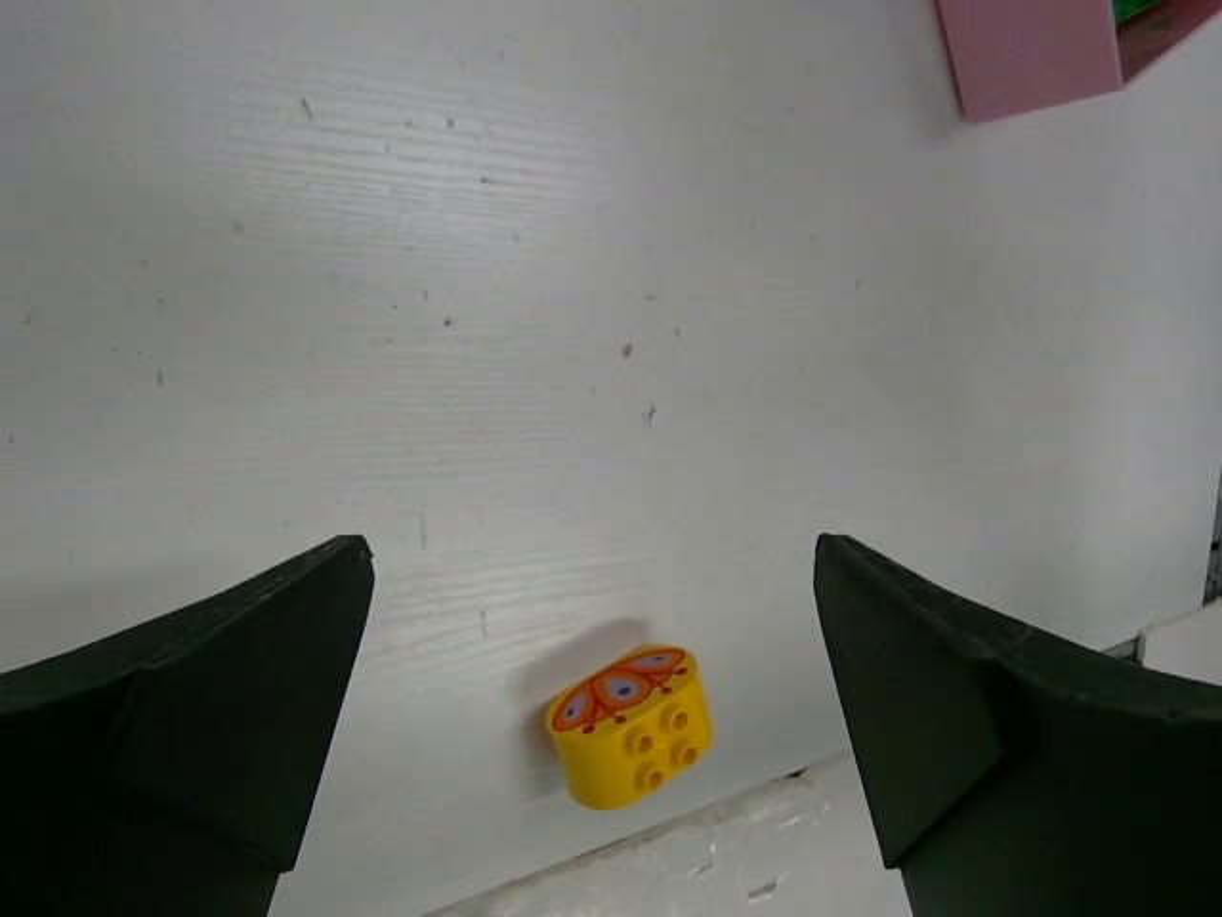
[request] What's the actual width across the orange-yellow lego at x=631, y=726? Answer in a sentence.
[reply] The true width of the orange-yellow lego at x=631, y=726 is 57 mm.
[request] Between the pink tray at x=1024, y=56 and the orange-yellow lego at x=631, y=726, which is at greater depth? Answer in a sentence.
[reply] Of the pink tray at x=1024, y=56 and the orange-yellow lego at x=631, y=726, the camera is farther from the pink tray.
